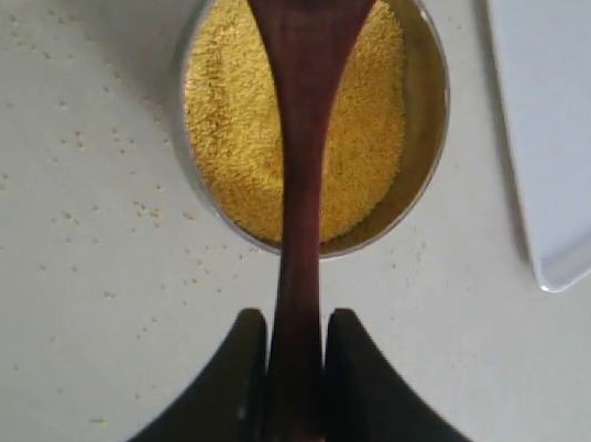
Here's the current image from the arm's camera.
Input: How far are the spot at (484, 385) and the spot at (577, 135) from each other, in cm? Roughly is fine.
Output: 21
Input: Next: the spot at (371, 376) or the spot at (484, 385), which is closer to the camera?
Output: spot at (371, 376)
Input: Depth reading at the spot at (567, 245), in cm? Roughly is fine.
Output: 44
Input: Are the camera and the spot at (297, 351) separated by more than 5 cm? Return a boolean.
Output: True
